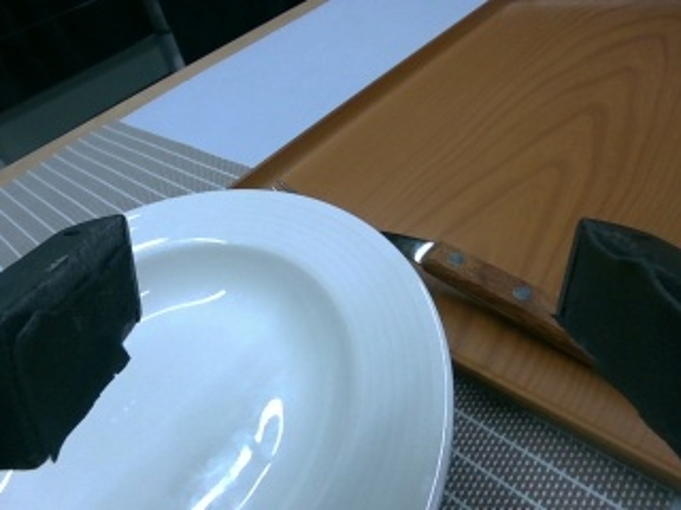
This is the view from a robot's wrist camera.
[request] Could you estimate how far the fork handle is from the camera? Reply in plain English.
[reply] That's 16.8 cm.
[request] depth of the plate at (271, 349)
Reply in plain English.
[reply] Approximately 18.3 cm.
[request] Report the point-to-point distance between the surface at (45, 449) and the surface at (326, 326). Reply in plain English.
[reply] That's roughly 11.4 cm.
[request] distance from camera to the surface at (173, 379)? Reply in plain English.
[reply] Looks like 18.3 cm.
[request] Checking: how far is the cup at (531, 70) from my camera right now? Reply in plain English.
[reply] This photo doesn't show any cup.
